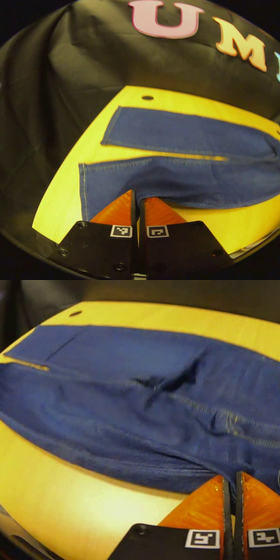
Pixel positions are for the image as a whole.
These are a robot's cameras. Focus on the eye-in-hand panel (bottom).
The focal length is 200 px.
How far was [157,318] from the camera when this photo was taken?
1.697 ft

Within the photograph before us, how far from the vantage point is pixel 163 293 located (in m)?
0.53

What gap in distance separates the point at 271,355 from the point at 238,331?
0.13 meters

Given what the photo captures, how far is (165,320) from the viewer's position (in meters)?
0.50

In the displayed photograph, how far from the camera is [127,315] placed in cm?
56.1

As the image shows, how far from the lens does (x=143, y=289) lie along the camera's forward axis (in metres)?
0.56

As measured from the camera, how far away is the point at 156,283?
509 millimetres

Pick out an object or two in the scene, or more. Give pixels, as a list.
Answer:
- jeans (29, 397)

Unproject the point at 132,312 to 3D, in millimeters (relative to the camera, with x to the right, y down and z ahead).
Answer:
(-61, -386, 573)

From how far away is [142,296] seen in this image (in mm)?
579

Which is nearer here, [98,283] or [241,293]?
[241,293]

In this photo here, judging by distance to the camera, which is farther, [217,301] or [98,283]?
[98,283]

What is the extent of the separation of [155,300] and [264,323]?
1.268 feet

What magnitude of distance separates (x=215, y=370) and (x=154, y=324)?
29.4 centimetres

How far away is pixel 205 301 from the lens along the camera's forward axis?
482 mm

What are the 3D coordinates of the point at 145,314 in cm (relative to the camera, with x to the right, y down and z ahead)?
(-1.3, -36.6, 54.9)

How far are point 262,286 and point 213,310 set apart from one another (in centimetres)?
18.3
